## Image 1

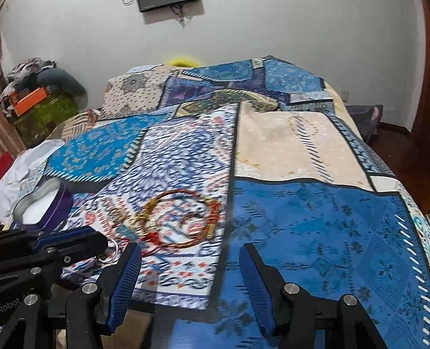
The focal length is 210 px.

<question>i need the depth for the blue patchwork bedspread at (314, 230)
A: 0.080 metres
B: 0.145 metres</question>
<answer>B</answer>
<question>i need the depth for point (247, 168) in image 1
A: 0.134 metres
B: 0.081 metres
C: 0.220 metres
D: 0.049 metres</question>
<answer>C</answer>
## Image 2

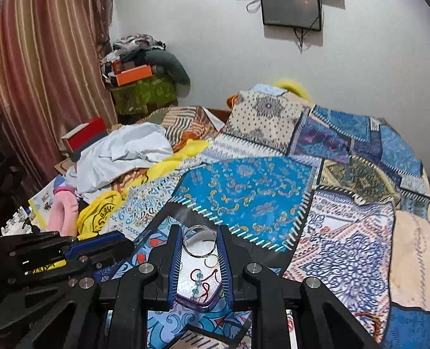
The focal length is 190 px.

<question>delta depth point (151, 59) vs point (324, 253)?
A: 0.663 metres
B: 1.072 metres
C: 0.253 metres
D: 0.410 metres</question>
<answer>B</answer>
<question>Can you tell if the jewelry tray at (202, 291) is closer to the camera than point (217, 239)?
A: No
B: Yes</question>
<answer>A</answer>
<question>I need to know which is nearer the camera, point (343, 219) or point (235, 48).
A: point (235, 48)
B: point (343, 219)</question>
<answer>B</answer>
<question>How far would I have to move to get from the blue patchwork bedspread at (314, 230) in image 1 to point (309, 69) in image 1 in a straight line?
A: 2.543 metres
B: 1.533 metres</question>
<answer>B</answer>
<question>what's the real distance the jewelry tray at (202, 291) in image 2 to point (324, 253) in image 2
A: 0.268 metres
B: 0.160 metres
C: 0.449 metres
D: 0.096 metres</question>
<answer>B</answer>
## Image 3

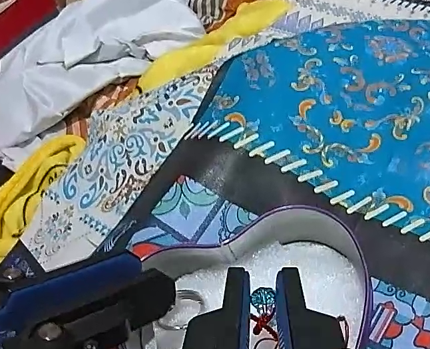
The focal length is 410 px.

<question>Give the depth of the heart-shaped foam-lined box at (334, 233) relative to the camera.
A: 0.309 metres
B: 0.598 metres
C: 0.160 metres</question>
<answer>C</answer>
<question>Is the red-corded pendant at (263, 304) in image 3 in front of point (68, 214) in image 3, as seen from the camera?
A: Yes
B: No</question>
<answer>A</answer>
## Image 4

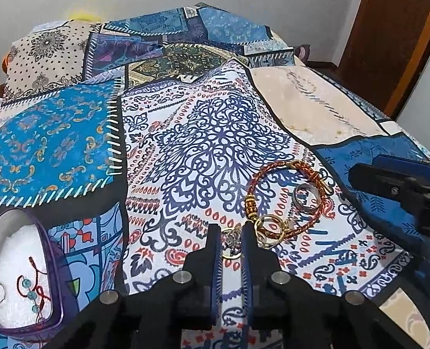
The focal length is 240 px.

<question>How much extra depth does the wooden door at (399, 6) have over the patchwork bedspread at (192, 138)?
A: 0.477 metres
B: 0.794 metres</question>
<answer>B</answer>
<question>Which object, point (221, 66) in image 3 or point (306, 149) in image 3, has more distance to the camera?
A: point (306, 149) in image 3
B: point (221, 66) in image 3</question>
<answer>B</answer>
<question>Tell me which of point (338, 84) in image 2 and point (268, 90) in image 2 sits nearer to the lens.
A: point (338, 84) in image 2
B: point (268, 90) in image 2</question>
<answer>B</answer>
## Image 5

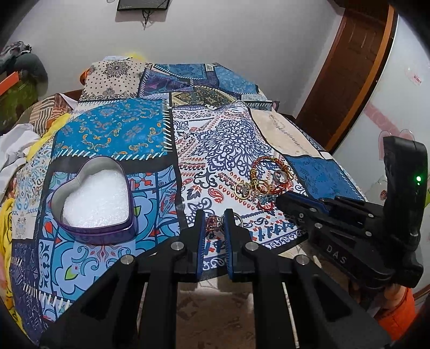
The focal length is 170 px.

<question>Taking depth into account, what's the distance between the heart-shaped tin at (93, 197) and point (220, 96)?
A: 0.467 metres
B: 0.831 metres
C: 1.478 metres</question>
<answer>A</answer>
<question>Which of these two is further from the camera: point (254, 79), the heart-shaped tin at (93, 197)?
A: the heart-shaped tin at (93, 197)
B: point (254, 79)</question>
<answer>B</answer>
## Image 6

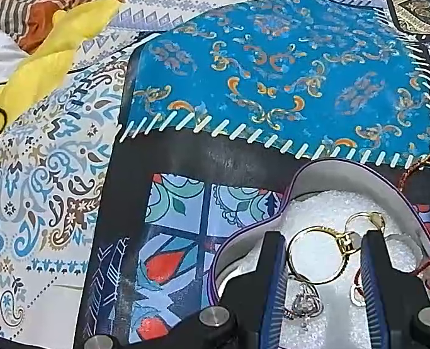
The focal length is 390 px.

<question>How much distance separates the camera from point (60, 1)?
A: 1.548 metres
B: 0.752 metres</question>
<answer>B</answer>
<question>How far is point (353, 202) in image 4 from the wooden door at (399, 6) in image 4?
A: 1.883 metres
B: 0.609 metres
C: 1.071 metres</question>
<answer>A</answer>
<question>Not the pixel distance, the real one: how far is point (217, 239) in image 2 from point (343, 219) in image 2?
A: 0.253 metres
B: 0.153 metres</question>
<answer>A</answer>
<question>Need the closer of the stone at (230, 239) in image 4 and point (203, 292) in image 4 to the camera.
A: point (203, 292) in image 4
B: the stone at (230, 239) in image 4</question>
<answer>A</answer>
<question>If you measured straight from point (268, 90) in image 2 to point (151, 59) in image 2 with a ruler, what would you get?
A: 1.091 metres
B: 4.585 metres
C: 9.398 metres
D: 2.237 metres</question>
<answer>A</answer>
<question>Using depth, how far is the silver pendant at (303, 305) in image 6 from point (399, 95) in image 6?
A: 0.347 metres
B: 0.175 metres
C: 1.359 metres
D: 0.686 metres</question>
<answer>B</answer>
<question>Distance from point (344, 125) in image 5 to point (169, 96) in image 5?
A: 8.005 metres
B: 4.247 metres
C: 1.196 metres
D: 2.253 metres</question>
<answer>C</answer>
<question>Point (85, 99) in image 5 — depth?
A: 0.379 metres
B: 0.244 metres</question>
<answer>A</answer>
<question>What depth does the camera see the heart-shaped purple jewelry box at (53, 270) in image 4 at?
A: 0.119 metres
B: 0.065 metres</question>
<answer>A</answer>
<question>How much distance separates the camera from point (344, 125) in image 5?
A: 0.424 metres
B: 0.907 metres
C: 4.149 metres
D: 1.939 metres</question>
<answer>B</answer>
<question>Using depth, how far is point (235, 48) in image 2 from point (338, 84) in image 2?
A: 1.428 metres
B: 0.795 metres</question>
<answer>B</answer>
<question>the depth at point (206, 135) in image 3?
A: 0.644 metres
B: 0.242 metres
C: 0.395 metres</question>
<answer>B</answer>
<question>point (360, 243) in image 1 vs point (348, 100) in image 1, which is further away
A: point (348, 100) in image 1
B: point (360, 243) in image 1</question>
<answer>A</answer>
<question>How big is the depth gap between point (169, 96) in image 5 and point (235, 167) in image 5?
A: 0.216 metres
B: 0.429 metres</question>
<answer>A</answer>
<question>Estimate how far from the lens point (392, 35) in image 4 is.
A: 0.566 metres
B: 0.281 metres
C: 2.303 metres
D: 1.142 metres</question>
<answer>D</answer>
